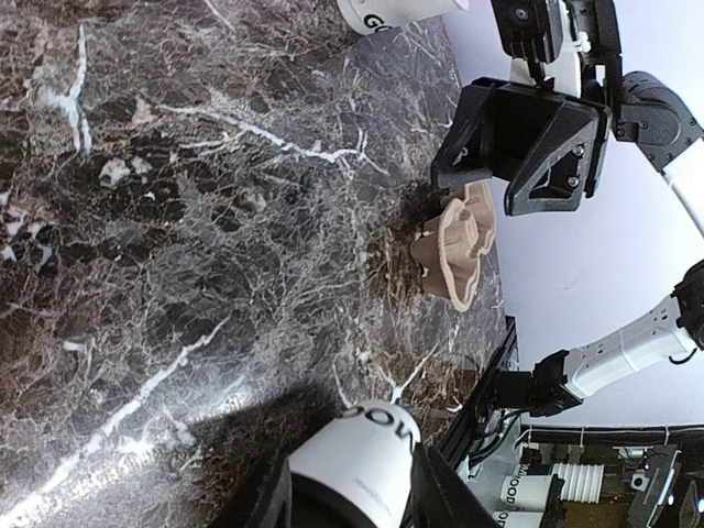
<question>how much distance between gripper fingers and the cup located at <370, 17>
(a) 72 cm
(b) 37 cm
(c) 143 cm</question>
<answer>b</answer>
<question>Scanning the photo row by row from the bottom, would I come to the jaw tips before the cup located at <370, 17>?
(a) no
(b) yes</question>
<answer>b</answer>
